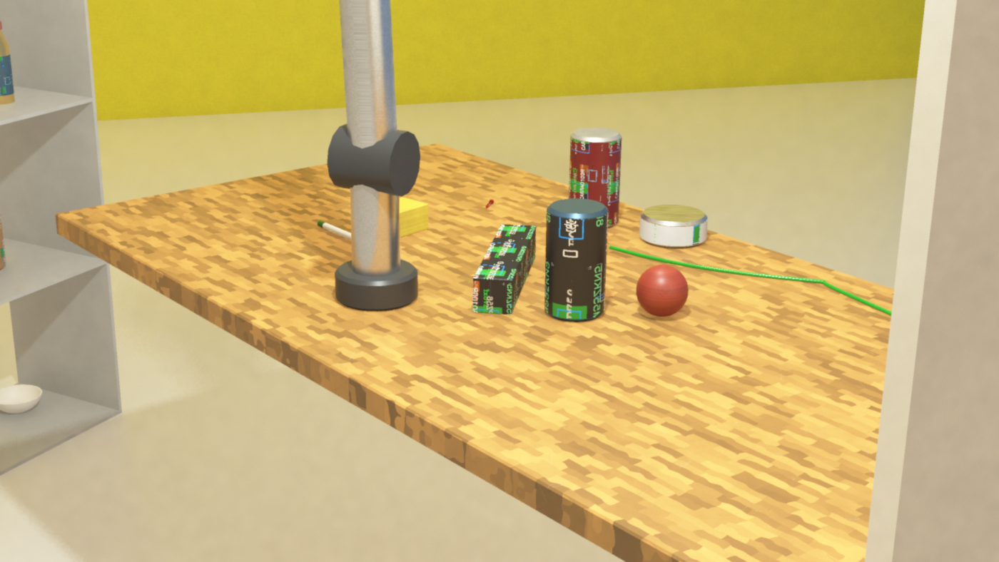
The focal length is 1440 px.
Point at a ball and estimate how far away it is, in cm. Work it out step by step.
Position in the image: (662, 290)
Edge pixels: (636, 290), (688, 290)
Size in the image = 688 - 636 = 52 px
True size ≈ 5.5 cm
Distance from the camera = focal length · true size / size in the image = 1440 · 5.5 / 52 = 152.3 cm
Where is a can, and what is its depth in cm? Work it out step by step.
Position in the image: (596, 167)
Edge pixels: (570, 176), (620, 178)
Size in the image = √((620 - 570)² + (178 - 176)²) = 50 px
True size ≈ 6.4 cm
Distance from the camera = focal length · true size / size in the image = 1440 · 6.4 / 50 = 184.3 cm
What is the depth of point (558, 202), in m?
1.547
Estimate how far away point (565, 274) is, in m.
1.528
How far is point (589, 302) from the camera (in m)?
1.540
